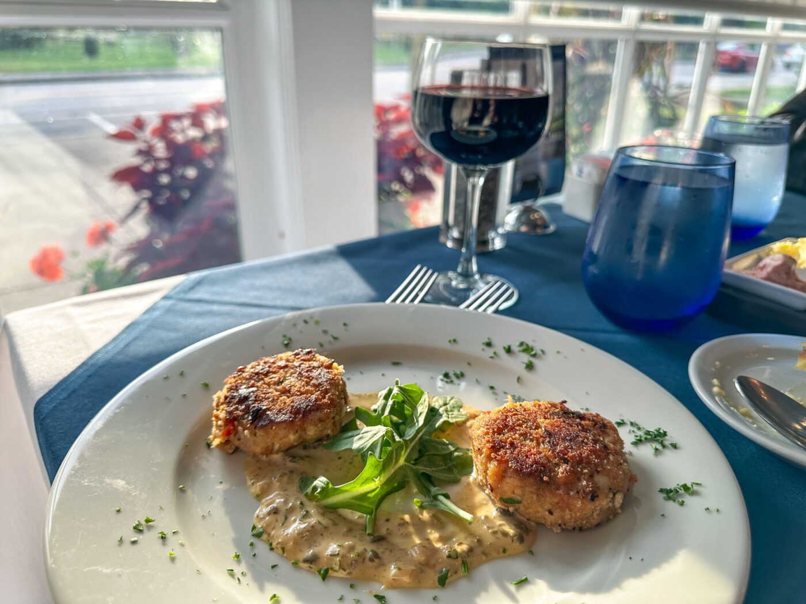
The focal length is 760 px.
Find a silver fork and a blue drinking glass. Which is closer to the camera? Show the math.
Silver fork: at (489, 297), depth ≈ 52.0 cm
Blue drinking glass: at (659, 236), depth ≈ 44.3 cm
Depths: 44.3 < 52.0
Closer to the camera: blue drinking glass
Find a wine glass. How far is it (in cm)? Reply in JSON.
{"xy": [479, 127], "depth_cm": 48.2}
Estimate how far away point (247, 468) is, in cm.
36.9
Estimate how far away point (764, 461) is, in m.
0.378
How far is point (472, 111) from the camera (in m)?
0.478
